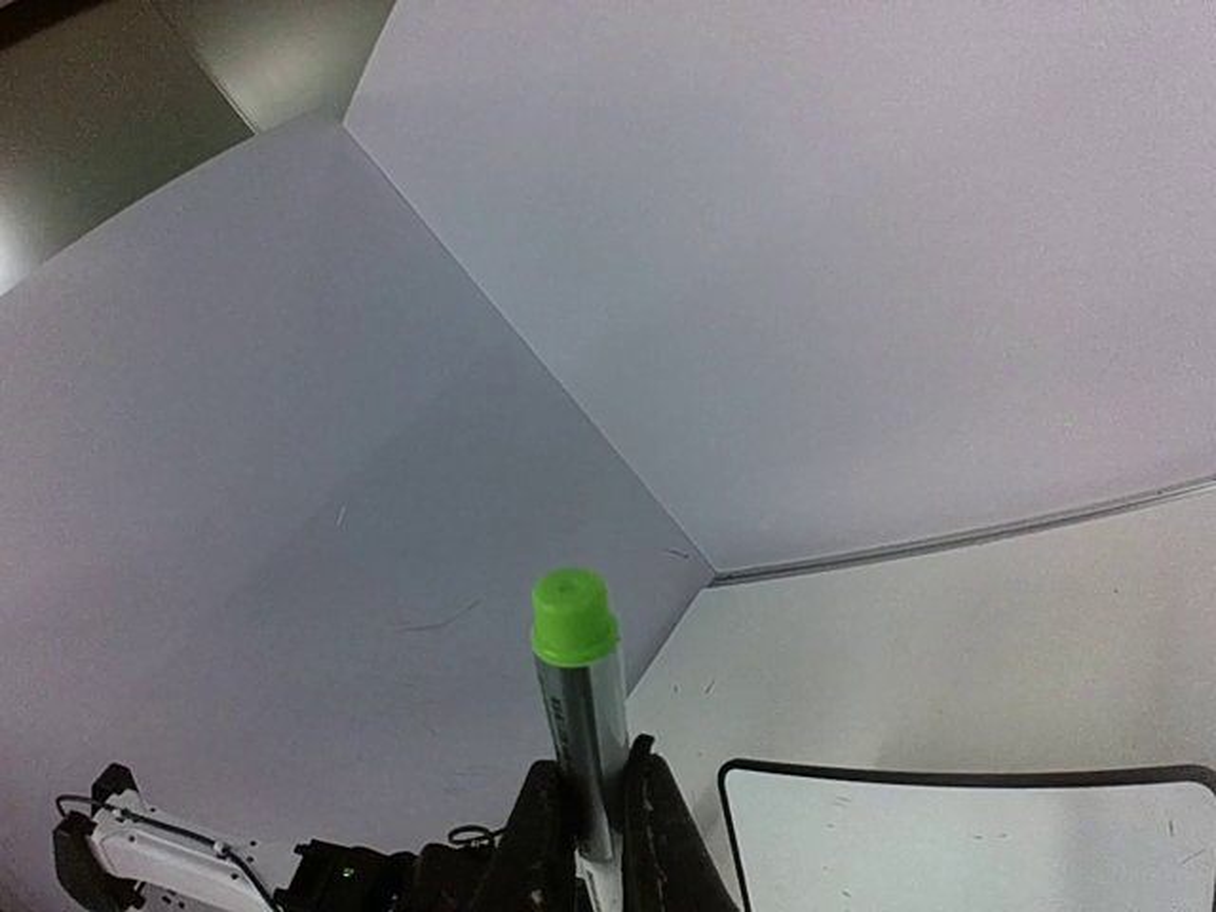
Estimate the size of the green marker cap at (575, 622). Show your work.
True size ≈ 1.2 cm
Endpoints: (575, 569), (575, 667)
Size in pixels = 667 - 569 = 98 px
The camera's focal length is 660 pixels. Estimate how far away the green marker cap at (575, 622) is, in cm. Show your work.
Distance = focal length * true size / size in pixels = 660 * 1.2 / 98 = 8.1 cm
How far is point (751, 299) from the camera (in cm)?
67.5
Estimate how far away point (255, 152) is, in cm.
79.6
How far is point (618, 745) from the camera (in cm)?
8.4
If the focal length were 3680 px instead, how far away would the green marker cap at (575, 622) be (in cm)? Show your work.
Distance = focal length * true size / size in pixels = 3680 * 1.2 / 98 = 45.1 cm
